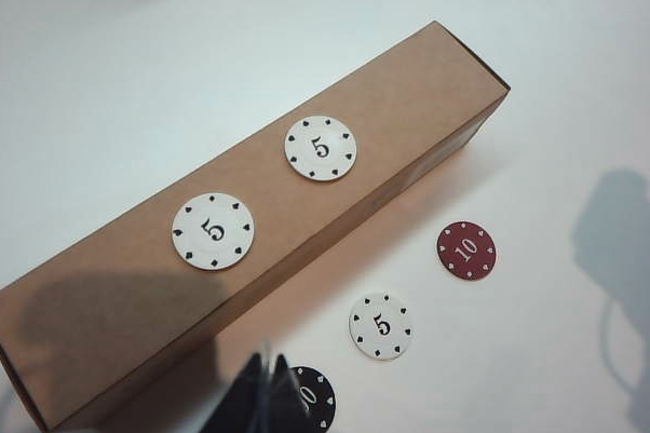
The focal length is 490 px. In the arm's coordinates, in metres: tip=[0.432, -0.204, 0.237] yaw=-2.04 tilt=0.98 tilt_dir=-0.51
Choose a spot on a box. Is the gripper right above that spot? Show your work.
Box: pixel (102, 318)
Going straight down, the gripper lands at: (269, 411)
Gap right in the picture ≈ -0.076 m
Gap up in the picture ≈ 0.033 m
Picture right, in the arm's axes = (cos(yaw), sin(yaw)) = (cos(-2.04), sin(-2.04)) = (-0.452, -0.892)
Picture up, in the arm's axes = (-sin(yaw), cos(yaw)) = (0.892, -0.452)
Move = gap right · picture right + gap up · picture up = -0.076 · (-0.452, -0.892) + 0.033 · (0.892, -0.452) = (0.064, 0.053) m
New position = tip + move = (0.432, -0.204) + (0.064, 0.053) = (0.496, -0.151) m
Length of the move = √(0.064² + 0.053²) = 0.083 m
Lined up (within 0.02 m)? 0.083 ≥ 0.02, so no
